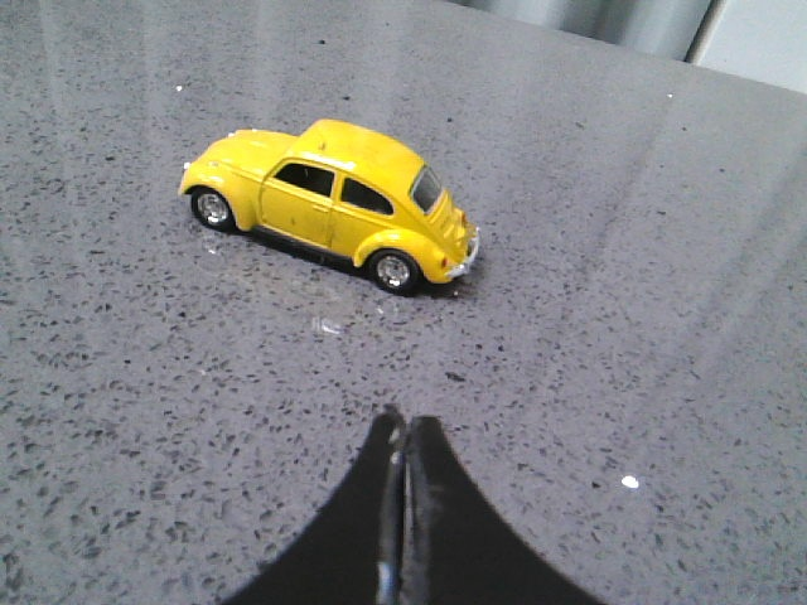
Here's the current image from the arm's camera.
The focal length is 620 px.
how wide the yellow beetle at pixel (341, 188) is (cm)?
That'd be about 4.6 centimeters.
